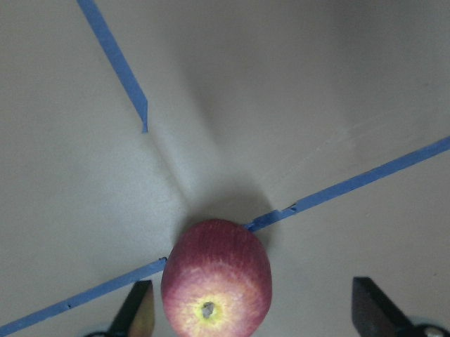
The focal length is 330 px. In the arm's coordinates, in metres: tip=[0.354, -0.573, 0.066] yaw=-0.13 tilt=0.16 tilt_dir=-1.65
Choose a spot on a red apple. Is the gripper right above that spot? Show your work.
Red apple: at (216, 283)
Going straight down, the gripper lands at: (246, 255)
Gap right in the image ≈ -0.017 m
Gap up in the image ≈ -0.009 m
Image right, in the arm's axes = (cos(yaw), sin(yaw)) = (cos(-0.13), sin(-0.13)) = (0.992, -0.130)
Image up, in the arm's axes = (-sin(yaw), cos(yaw)) = (0.130, 0.992)
Move = gap right × image right + gap up × image up = -0.017 × (0.992, -0.130) + (-0.009) × (0.130, 0.992) = (-0.018, -0.007) m
Goal = tip + move = (0.354, -0.573) + (-0.018, -0.007) = (0.336, -0.580) m
Distance to move = √((-0.018)² + (-0.007)²) = 0.019 m
Lined up (within 0.02 m)? 0.019 < 0.02, so yes
